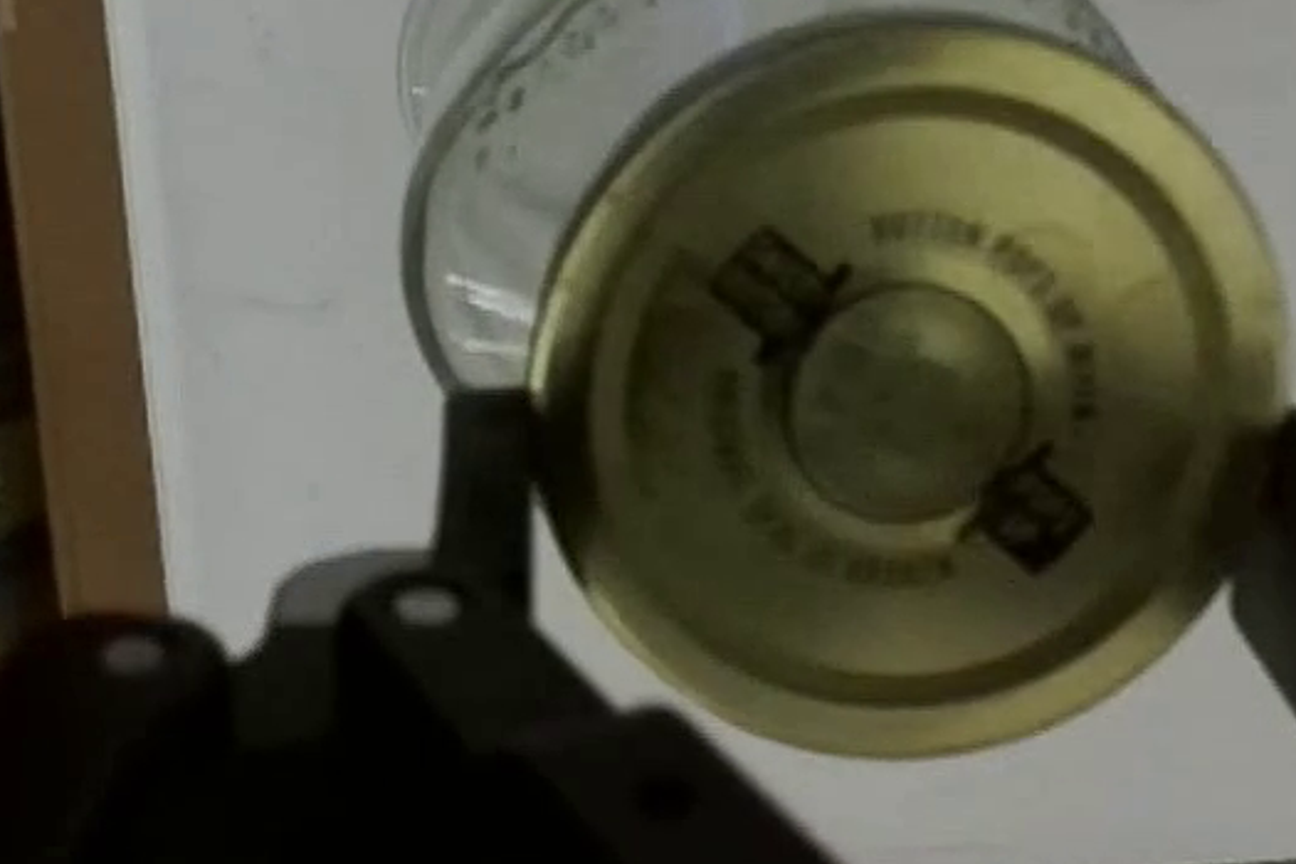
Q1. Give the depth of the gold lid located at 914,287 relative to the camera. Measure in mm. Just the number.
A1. 154

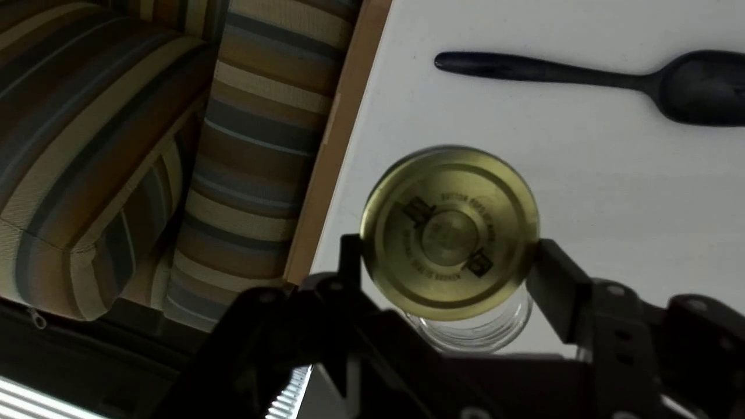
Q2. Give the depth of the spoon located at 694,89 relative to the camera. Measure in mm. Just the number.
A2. 315

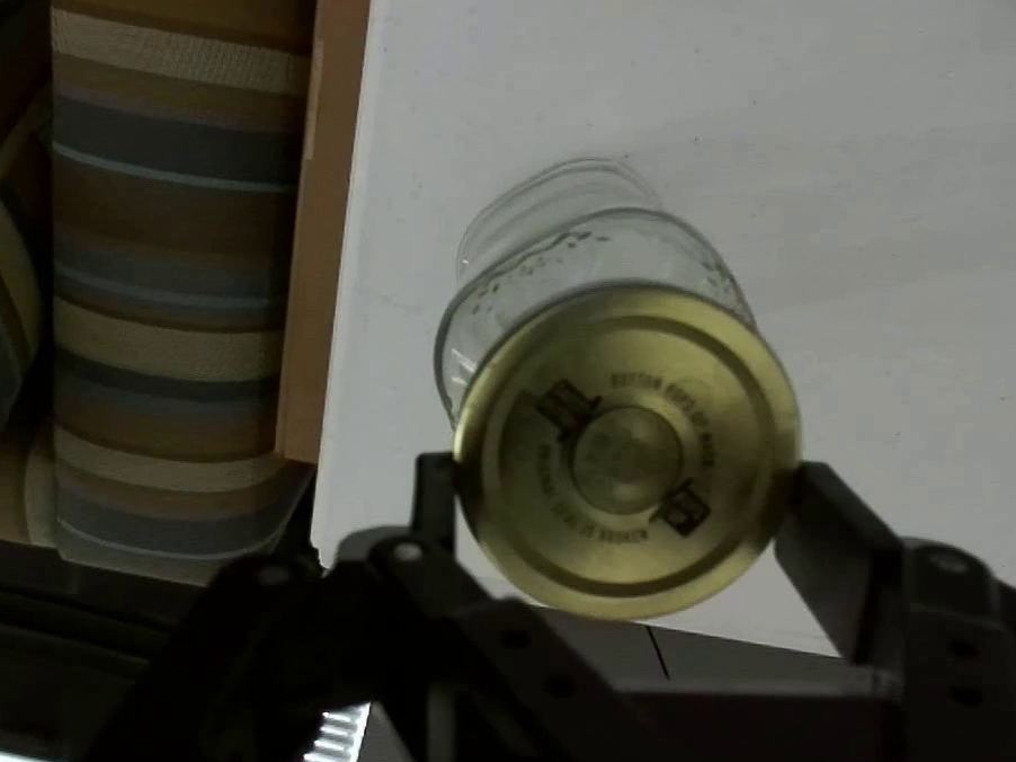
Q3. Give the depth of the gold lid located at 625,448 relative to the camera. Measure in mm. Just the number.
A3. 158

